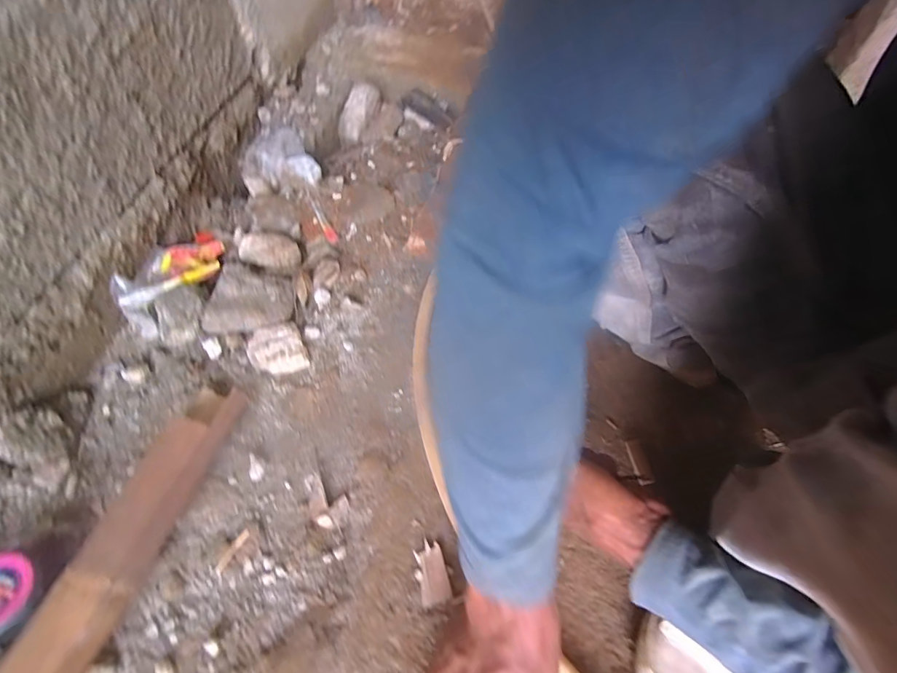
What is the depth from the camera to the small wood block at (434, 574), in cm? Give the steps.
Opposite edges: (425, 538), (439, 607)
True size parallel to the image plane: about 6.7 cm
Apparent size = sqrt((439 - 425)^2 + (607 - 538)^2) = 70 px
Focal length: about 440 px
Distance from the camera = focal length * true size / apparent size = 440 * 6.7 / 70 = 42.1 cm
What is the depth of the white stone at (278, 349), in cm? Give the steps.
Opposite edges: (247, 357), (304, 344)
True size parallel to the image plane: about 7.6 cm
Apparent size = sqrt((304 - 247)^2 + (357 - 344)^2) = 58 px
Distance from the camera = focal length * true size / apparent size = 440 * 7.6 / 58 = 57.7 cm
